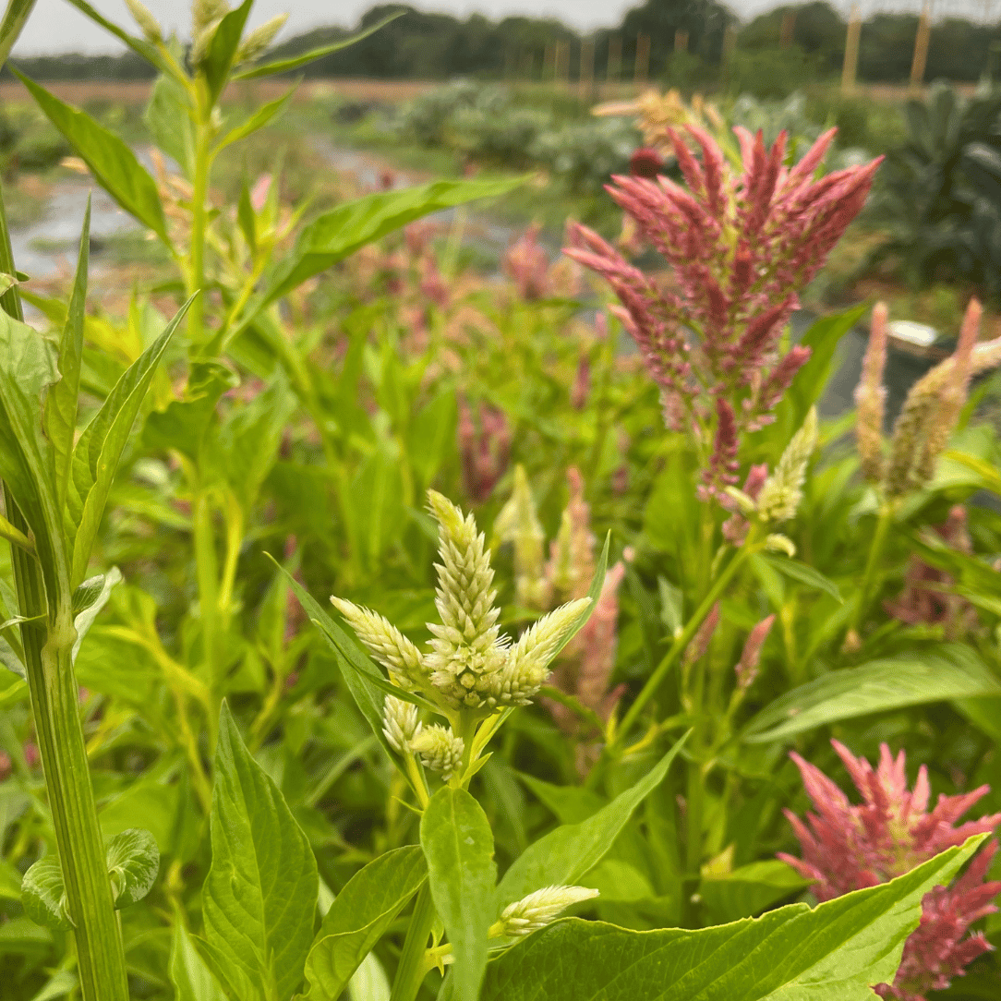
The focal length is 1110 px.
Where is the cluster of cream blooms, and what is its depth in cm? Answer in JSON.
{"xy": [459, 646], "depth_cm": 30.7}
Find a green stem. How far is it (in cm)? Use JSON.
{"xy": [199, 217], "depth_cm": 53.3}
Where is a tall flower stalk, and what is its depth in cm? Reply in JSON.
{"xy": [725, 283], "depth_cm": 50.3}
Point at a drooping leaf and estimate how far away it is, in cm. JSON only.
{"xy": [69, 374], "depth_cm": 31.8}
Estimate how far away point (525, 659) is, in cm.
30.9
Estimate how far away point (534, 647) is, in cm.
31.2
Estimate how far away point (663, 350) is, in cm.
50.7
